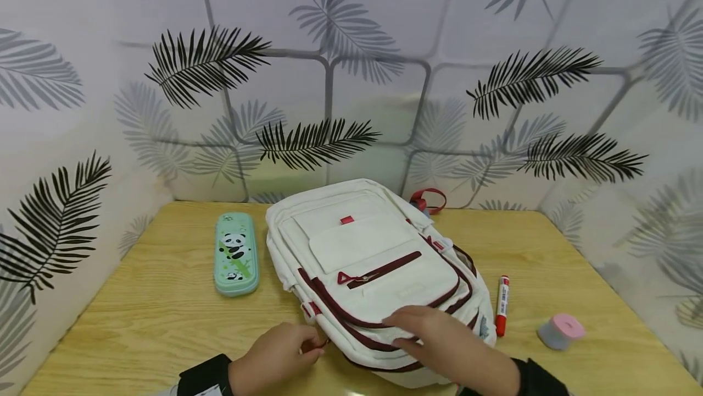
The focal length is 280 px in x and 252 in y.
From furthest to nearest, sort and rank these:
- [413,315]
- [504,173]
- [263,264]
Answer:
[504,173]
[263,264]
[413,315]

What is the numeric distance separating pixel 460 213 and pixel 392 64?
0.46m

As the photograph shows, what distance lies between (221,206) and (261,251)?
0.22 m

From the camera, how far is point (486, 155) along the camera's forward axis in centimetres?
64.7

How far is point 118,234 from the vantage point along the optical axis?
537 mm

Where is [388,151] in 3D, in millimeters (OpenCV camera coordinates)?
(89, -124, 669)

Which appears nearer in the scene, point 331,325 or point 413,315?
point 413,315

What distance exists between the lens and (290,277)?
0.49 m

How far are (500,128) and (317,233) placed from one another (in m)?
0.46

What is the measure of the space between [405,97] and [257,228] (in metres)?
0.45

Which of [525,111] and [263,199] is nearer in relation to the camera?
[525,111]

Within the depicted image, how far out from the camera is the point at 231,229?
0.60 metres

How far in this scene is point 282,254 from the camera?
1.701ft

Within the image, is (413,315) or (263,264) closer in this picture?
(413,315)

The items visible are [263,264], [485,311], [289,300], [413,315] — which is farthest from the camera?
[263,264]

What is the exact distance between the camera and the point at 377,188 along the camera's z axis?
691 mm

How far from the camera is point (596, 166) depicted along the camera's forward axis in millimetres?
640

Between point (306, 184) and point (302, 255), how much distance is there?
270mm

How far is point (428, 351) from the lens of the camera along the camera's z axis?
0.987 ft

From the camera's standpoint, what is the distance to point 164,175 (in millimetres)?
672

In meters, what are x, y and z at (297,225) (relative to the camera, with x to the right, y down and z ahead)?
(-0.105, 0.060, 0.563)

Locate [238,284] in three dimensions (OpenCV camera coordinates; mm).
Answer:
(-198, 168, 503)

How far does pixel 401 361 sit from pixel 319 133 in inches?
18.82
